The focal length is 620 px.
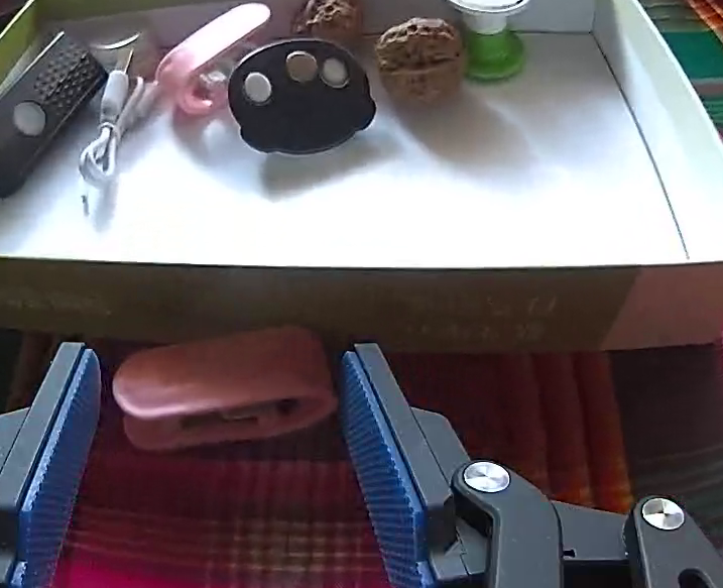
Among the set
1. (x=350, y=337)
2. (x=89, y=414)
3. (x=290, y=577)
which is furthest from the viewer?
(x=350, y=337)

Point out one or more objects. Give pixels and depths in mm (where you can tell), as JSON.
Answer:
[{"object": "pink clip", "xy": [209, 51], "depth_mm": 195}, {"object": "black oval fob", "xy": [299, 97], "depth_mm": 189}, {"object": "black remote", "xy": [34, 115], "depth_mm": 186}, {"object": "white cable", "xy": [108, 142]}, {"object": "green spool", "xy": [486, 16], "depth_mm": 196}, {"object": "shallow green box", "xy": [320, 309], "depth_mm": 135}]

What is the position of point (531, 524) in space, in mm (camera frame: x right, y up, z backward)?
(24, -31, -79)

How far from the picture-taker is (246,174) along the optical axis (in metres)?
0.19

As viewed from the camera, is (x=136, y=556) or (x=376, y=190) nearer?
(x=136, y=556)

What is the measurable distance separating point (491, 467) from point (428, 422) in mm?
15

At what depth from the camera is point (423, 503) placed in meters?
0.08

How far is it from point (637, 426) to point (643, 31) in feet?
0.41

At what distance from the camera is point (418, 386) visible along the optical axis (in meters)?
0.15

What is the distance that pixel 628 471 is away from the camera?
0.443 ft

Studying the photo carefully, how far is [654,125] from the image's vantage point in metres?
0.18

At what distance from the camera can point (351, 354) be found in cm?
12.0

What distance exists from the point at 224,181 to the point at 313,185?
29 millimetres

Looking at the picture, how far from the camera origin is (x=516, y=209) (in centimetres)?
17.9

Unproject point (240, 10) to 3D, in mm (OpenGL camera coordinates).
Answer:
(-41, 102, -205)

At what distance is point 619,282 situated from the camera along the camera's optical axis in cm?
12.8

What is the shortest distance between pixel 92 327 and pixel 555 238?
130 mm
